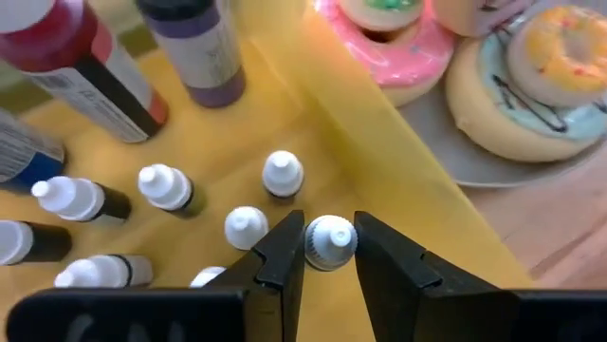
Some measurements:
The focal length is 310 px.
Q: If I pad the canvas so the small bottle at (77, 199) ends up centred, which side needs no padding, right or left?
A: Right.
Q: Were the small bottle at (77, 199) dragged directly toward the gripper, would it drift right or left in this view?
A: Right.
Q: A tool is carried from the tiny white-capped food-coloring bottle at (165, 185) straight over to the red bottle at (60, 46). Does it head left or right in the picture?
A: Left.
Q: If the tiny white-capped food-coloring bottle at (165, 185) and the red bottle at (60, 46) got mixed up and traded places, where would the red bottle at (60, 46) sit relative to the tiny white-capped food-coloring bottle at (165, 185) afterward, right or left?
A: Right.
